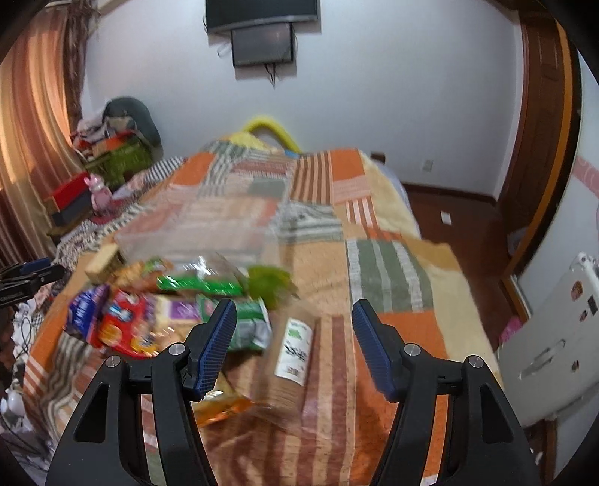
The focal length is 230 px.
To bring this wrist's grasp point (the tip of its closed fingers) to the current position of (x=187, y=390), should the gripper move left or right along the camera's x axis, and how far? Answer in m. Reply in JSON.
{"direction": "left", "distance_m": 0.032}

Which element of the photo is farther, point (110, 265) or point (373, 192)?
point (373, 192)

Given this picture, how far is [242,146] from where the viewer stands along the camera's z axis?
2.727 ft

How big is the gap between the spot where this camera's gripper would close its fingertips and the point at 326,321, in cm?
11.6

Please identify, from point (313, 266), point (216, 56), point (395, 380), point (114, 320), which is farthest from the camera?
point (216, 56)

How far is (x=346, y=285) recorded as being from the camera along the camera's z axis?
263 mm

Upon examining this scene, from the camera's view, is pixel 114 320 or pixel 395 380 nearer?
pixel 395 380

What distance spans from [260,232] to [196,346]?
303 millimetres

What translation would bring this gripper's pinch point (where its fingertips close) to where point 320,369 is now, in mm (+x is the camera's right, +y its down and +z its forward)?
(23, 68, 51)

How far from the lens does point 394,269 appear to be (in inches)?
10.47

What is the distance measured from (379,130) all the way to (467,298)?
1506 mm

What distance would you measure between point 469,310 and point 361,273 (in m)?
0.159

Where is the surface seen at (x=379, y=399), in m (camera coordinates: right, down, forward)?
(0.070, 0.123, 0.149)

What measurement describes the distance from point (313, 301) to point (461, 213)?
1.794 m

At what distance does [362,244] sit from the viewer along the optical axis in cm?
30.9

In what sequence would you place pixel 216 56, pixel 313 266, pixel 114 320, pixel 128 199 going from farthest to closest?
1. pixel 216 56
2. pixel 128 199
3. pixel 313 266
4. pixel 114 320

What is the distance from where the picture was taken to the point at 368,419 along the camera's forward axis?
13.7 cm

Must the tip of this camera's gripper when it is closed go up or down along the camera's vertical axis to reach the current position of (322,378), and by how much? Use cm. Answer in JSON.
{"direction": "down", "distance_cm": 7.3}

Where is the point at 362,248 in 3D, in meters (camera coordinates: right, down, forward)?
(0.094, -0.001, 0.303)

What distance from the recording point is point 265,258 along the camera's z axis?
30.9 centimetres

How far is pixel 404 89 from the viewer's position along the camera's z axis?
115.4 centimetres

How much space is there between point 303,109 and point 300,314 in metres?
1.519

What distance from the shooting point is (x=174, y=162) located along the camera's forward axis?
100.1 centimetres

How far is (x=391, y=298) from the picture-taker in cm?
24.2

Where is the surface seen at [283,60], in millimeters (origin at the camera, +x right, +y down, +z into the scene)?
(-54, -1156, 1069)

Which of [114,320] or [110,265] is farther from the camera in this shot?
[110,265]

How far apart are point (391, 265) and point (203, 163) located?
28.21 inches
